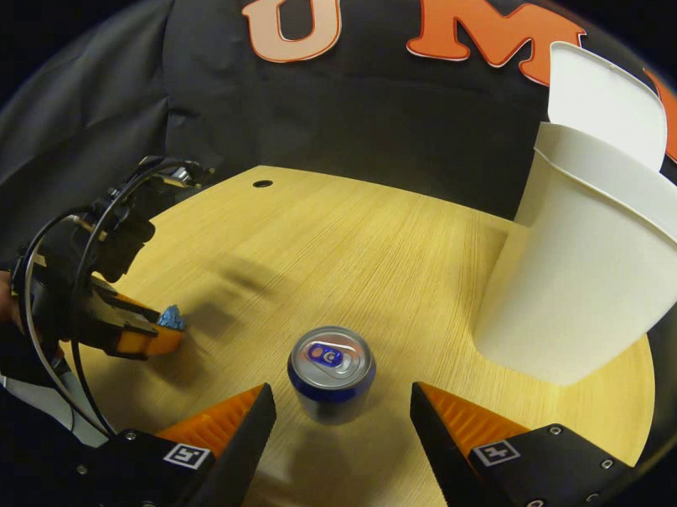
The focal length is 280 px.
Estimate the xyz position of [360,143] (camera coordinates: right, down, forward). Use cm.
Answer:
(5.2, -30.0, 59.2)

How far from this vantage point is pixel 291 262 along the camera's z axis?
0.435 metres

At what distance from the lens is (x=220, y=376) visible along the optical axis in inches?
10.65

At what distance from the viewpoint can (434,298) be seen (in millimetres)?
376

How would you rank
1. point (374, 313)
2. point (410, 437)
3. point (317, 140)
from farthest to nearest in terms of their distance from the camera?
1. point (317, 140)
2. point (374, 313)
3. point (410, 437)

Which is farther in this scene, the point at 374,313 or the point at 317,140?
the point at 317,140

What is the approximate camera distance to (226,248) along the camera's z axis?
0.470 m

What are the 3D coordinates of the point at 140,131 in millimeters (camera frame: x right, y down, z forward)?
(-570, -422, 542)

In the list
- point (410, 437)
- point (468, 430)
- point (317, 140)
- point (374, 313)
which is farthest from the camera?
point (317, 140)

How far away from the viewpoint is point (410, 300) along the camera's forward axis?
1.223 feet

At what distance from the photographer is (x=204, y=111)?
0.594m

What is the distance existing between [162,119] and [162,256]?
504 mm

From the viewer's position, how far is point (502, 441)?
6.2cm

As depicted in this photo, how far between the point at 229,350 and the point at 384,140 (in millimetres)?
567

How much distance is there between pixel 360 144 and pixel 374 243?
0.984ft

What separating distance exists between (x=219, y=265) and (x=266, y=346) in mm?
201

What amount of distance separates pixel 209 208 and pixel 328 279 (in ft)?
1.267

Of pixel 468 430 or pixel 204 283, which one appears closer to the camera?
pixel 468 430

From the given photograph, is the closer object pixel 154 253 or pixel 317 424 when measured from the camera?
pixel 317 424

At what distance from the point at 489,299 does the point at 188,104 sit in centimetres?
87.4

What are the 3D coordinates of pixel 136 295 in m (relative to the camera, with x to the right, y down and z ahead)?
(-0.354, 0.075, 0.366)

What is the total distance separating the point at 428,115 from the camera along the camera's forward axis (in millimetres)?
483

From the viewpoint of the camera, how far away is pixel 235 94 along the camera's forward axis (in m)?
0.569
